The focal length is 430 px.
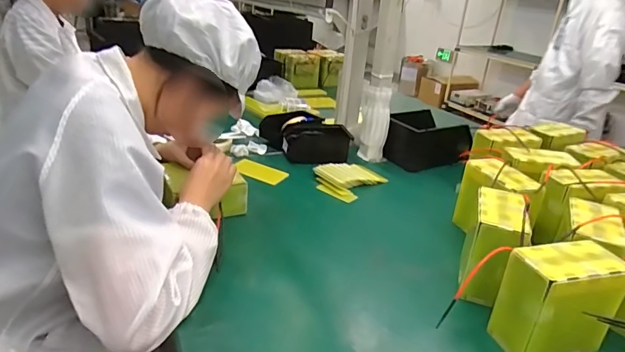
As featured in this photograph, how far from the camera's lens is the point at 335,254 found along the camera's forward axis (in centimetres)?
78.7

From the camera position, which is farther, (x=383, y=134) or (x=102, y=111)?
(x=383, y=134)

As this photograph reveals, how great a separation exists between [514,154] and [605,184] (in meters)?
0.175

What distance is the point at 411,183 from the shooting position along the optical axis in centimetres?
109.3

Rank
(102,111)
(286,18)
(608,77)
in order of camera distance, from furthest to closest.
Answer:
(286,18), (608,77), (102,111)

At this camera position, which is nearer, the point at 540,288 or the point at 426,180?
the point at 540,288

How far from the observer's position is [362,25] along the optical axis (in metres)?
1.156

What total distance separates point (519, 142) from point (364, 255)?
0.478 metres

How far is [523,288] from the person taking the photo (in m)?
0.564

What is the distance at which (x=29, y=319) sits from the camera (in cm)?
67.4

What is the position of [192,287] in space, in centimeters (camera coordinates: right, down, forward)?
(-17.3, 16.1, 62.3)

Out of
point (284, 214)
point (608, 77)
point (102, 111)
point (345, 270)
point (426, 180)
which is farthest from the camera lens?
point (608, 77)

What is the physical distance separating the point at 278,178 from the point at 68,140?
527 mm

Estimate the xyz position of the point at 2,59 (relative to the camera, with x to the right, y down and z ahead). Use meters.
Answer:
(-1.015, -0.382, 1.412)

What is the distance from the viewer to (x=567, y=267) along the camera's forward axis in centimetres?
55.0

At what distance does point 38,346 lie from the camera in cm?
67.8

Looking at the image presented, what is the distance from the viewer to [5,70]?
4.659ft

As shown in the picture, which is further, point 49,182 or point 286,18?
point 286,18

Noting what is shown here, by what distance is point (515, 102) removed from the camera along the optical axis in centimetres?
204.3

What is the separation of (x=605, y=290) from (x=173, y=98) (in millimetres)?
709

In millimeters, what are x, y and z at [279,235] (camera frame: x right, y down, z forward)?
(-63, 114, 819)

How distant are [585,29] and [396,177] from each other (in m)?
1.034

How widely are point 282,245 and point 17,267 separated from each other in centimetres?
41.3
